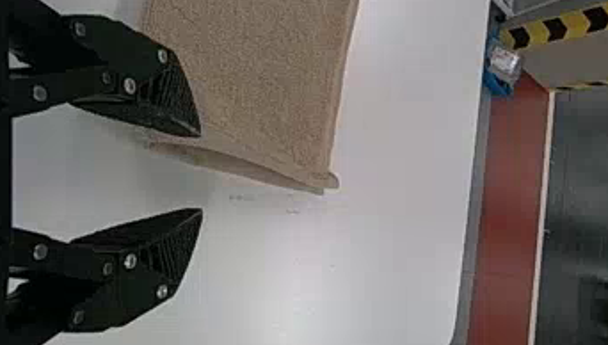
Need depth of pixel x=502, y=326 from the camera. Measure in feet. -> around 7.4 feet
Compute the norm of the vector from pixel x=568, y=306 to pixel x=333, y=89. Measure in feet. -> around 11.8 feet
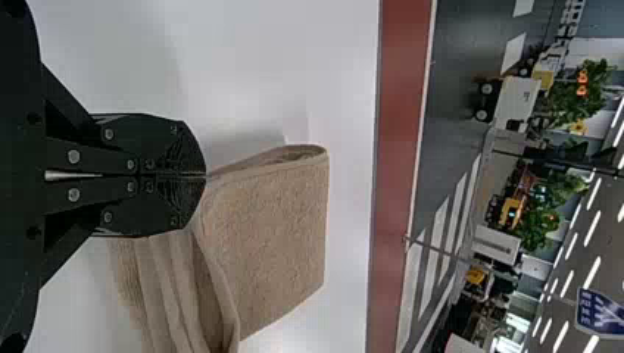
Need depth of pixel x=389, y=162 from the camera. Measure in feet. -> around 8.8 feet
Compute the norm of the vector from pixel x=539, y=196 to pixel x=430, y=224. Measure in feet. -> around 28.7 feet
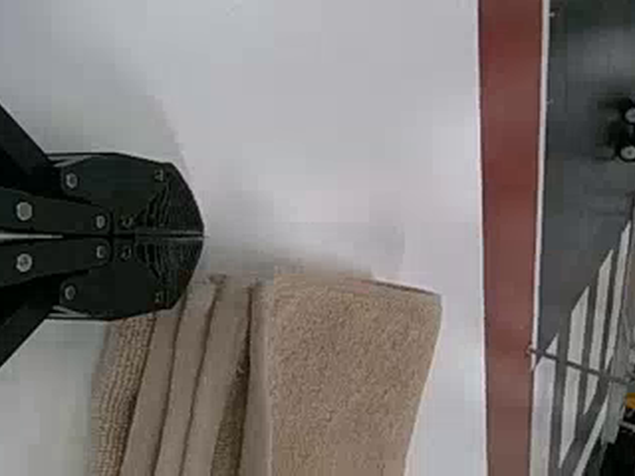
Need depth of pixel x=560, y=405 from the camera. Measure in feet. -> around 14.4 feet
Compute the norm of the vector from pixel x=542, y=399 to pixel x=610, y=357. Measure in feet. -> around 10.3 feet
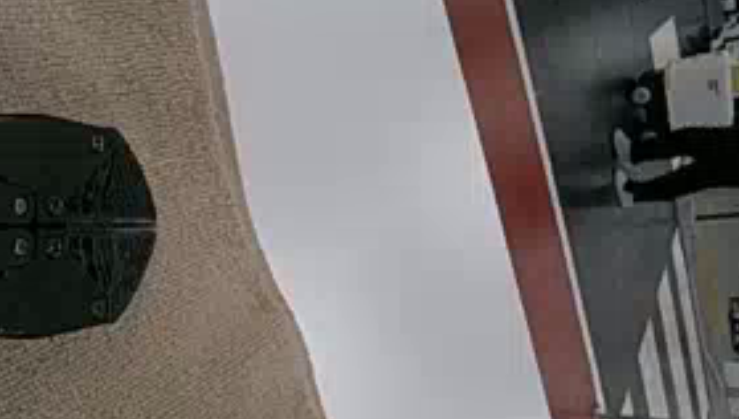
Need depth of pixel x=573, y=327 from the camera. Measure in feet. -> around 10.3 feet
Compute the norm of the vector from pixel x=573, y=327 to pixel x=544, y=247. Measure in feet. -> around 1.9 feet
